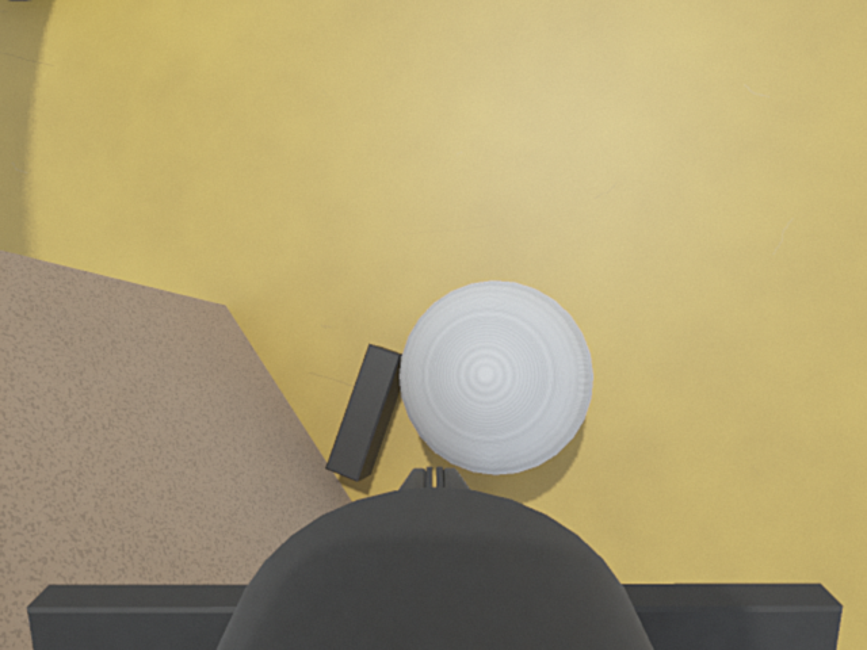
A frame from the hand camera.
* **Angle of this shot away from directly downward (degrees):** 12
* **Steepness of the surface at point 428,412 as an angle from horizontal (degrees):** 43
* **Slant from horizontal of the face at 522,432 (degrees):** 37
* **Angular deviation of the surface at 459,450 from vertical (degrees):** 39
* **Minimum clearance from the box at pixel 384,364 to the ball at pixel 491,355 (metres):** 0.007
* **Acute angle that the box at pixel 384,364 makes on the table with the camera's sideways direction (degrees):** 71
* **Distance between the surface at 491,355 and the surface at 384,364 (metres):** 0.064
